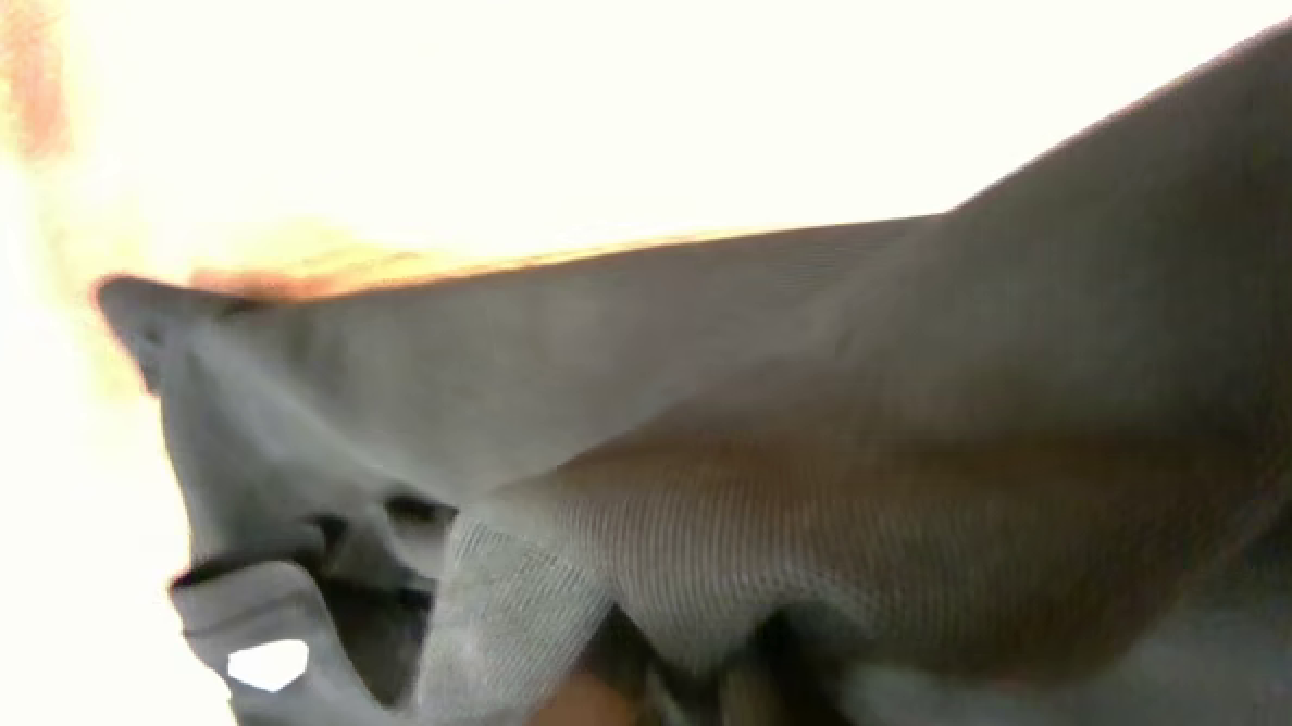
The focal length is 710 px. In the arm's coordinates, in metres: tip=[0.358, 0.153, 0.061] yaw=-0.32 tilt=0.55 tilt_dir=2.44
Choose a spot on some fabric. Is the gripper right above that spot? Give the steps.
Fabric: pixel (1060, 338)
Where the gripper would land: (855, 425)
Error right in the image ≈ 0.039 m
Error up in the image ≈ 0.032 m
Image right, in the arm's axes = (cos(yaw), sin(yaw)) = (cos(-0.32), sin(-0.32)) = (0.949, -0.315)
Image up, in the arm's axes = (-sin(yaw), cos(yaw)) = (0.315, 0.949)
Move = error right × image right + error up × image up = 0.039 × (0.949, -0.315) + 0.032 × (0.315, 0.949) = (0.047, 0.018) m
Goal = tip + move = (0.358, 0.153) + (0.047, 0.018) = (0.405, 0.171) m
Length of the move = √(0.047² + 0.018²) = 0.050 m
Lined up (within 0.02 m)? 0.050 ≥ 0.02, so no
